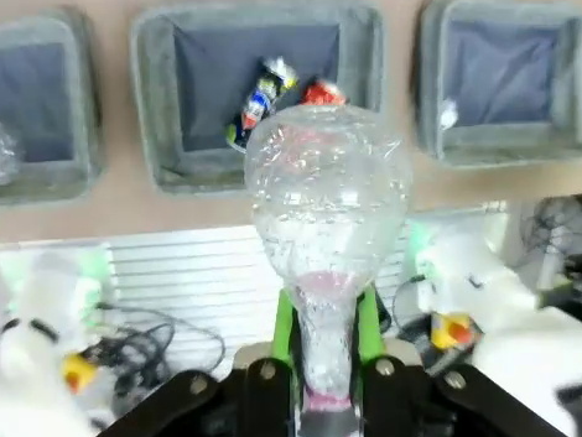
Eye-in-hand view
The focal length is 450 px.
> Distance between the spot at x=447, y=329 and the bottle at x=323, y=208 please
(Unit: mm)
933mm
> Is the spot at x=6, y=280 at a shallower depth than the bottle at x=323, y=208?
no
> Estimate the real-world distance between the spot at x=162, y=129 and the spot at x=128, y=359. (Unit: mm)
581mm
